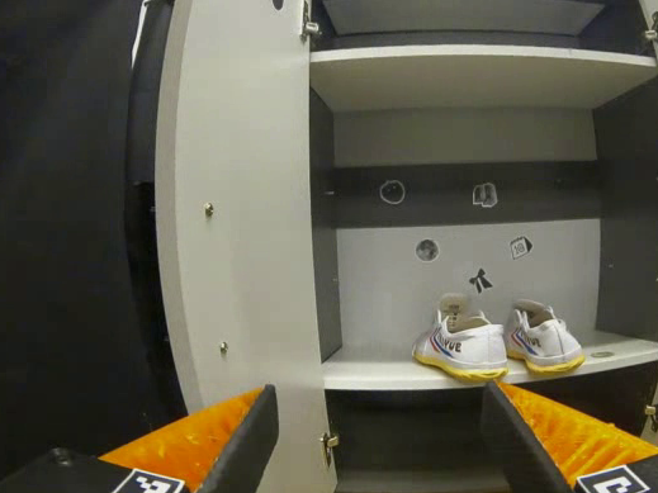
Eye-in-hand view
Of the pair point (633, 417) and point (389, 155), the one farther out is point (389, 155).
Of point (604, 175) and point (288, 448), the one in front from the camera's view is point (288, 448).
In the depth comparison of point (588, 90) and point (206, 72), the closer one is point (206, 72).
